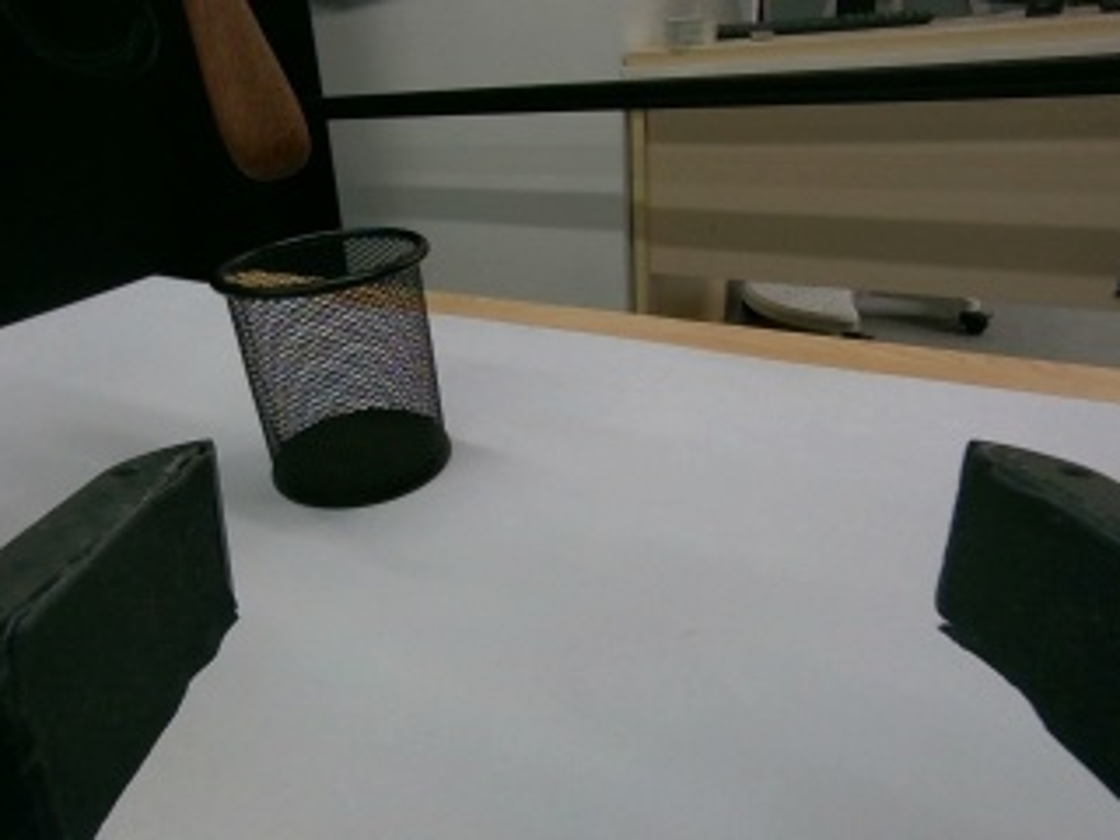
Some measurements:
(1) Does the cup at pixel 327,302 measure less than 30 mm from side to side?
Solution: no
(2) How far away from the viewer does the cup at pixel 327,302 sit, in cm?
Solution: 28.7
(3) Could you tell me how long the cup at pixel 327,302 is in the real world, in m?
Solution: 0.128
